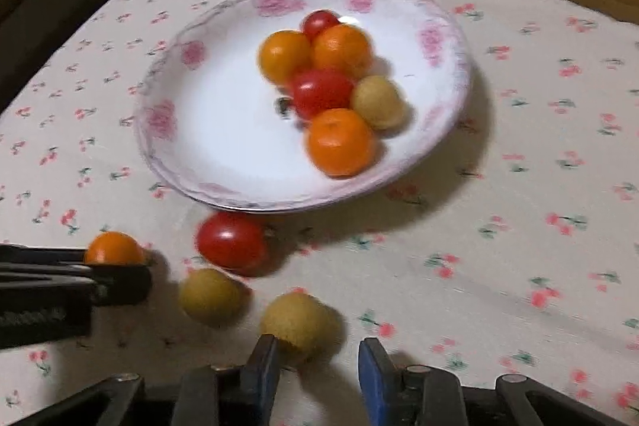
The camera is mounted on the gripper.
> Which side edge of the image is the cherry-print cloth located at column 590, row 237 close to, right or left?
right
> The cherry-print cloth located at column 590, row 237 would fall on which page of a book spread, right or left, if the image is printed mirrored?
left
